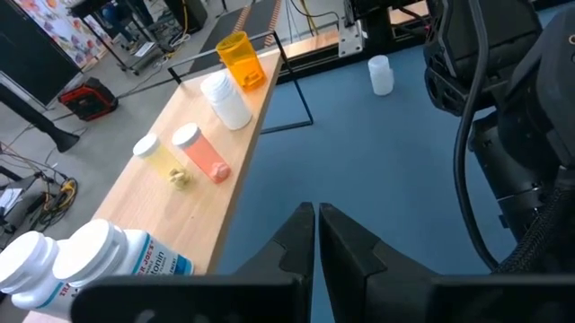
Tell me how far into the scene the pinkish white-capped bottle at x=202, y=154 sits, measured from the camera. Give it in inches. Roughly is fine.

Looking through the camera, the pinkish white-capped bottle at x=202, y=154 is about 11 in away.

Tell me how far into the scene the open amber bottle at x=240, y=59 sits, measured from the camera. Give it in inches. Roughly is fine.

Looking through the camera, the open amber bottle at x=240, y=59 is about 15 in away.

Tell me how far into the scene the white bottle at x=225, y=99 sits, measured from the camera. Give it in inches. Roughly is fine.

Looking through the camera, the white bottle at x=225, y=99 is about 12 in away.

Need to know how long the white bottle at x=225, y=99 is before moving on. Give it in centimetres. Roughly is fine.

The real-world length of the white bottle at x=225, y=99 comes to approximately 7 cm.

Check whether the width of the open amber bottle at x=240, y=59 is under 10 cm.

yep

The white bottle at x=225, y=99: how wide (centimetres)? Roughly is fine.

The span of the white bottle at x=225, y=99 from edge to edge is 3 cm.

